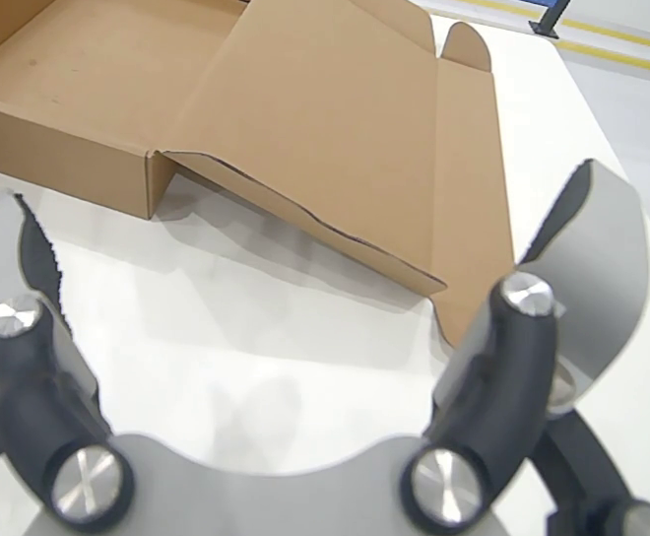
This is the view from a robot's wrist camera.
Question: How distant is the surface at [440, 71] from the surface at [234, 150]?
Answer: About 290 millimeters apart.

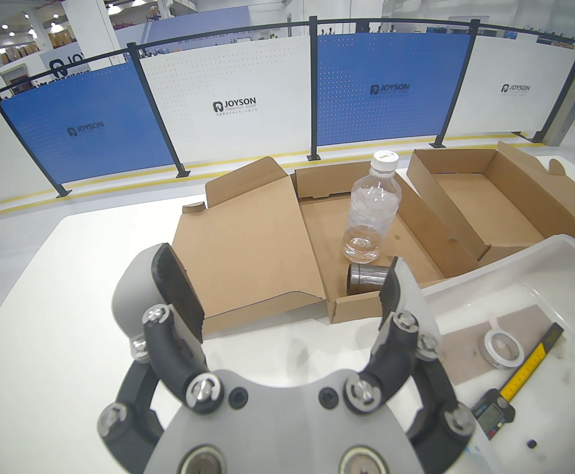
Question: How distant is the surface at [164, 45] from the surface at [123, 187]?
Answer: About 1388 millimeters apart.

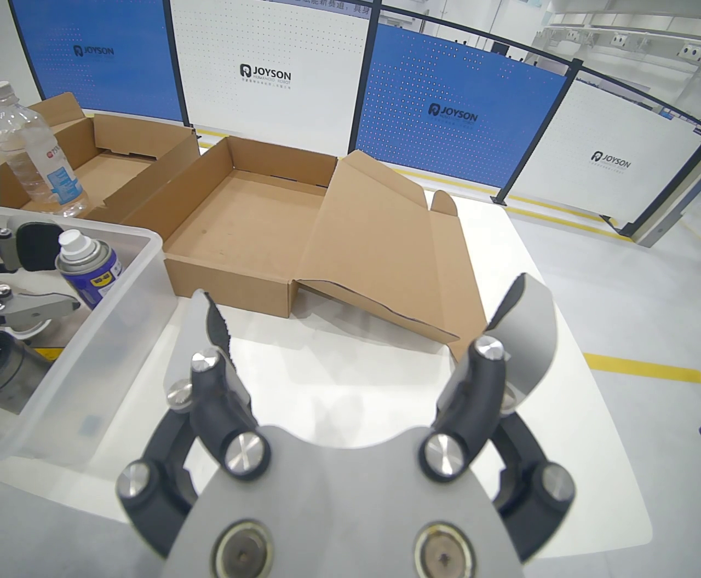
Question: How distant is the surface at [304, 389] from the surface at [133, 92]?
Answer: About 3027 millimeters apart.

